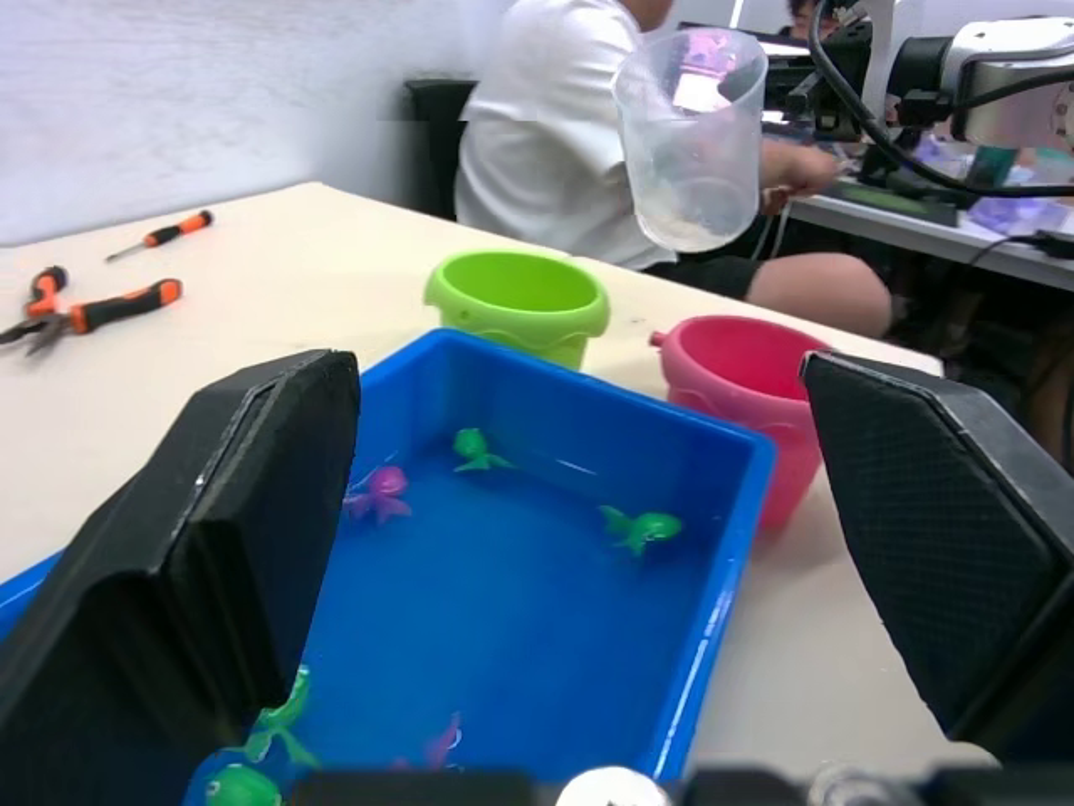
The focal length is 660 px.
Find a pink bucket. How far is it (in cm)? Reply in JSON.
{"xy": [759, 368], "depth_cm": 40.2}
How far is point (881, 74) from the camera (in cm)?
38.5
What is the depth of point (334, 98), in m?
0.87
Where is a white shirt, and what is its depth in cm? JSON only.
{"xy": [542, 172], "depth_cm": 92.8}
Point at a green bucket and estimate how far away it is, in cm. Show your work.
Pixel: (497, 281)
Endpoints: (437, 270), (605, 327)
Size in pixels = sqrt((605 - 437)**2 + (327 - 270)**2) = 177 px
Real size ~ 10.9 cm
Depth = focal length * real size / size in pixels = 660 * 10.9 / 177 = 40.6 cm
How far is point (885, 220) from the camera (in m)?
1.09
